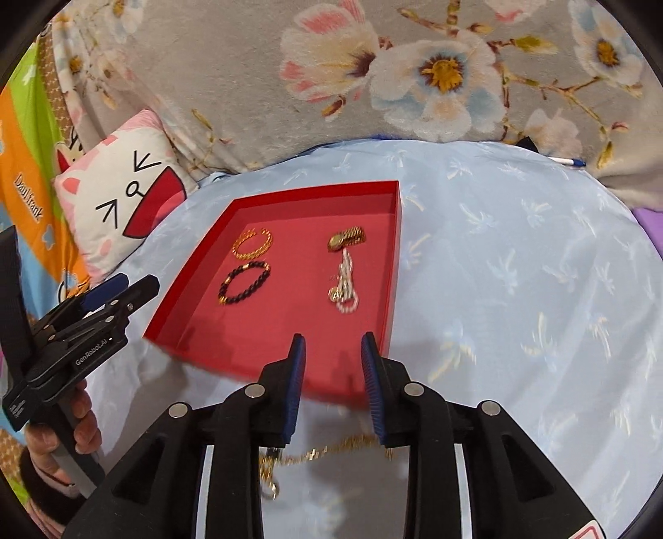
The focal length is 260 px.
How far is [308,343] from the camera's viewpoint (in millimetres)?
227

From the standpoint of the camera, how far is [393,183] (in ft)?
0.913

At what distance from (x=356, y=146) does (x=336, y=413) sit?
414 millimetres

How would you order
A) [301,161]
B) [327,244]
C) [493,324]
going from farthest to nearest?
[301,161] → [327,244] → [493,324]

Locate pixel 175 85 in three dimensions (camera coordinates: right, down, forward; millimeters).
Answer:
(-333, -407, 344)

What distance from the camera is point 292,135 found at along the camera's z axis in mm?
450

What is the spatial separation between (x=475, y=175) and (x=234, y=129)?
465mm

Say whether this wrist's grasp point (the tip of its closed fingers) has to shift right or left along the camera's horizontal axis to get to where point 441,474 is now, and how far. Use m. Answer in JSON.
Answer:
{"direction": "right", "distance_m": 0.024}

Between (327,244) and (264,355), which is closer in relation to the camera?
(264,355)

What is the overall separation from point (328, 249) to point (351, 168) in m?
0.158

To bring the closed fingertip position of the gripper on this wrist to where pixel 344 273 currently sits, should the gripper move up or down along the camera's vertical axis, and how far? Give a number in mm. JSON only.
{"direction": "up", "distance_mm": 42}

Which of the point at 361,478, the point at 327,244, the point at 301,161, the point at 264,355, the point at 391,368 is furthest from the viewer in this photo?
the point at 301,161

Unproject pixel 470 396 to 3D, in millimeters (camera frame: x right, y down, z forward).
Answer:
(104, 89, 160)

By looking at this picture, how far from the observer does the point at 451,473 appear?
0.043m

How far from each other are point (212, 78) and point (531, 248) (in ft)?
1.890

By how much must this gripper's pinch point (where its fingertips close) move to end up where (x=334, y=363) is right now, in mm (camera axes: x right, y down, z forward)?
(0, 34, 79)

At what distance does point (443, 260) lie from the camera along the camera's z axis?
0.804 ft

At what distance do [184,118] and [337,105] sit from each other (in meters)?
0.358

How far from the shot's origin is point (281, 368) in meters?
0.094

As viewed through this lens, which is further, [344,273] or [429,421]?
[344,273]

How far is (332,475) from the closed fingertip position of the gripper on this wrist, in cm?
10.8

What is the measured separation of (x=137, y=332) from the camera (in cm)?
29.1

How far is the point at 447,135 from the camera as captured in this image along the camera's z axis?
0.365 metres

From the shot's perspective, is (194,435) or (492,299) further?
(492,299)

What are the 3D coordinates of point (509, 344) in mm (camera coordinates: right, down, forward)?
(149, 55, 174)

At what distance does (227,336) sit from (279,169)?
0.340 m

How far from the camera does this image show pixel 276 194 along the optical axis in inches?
12.94
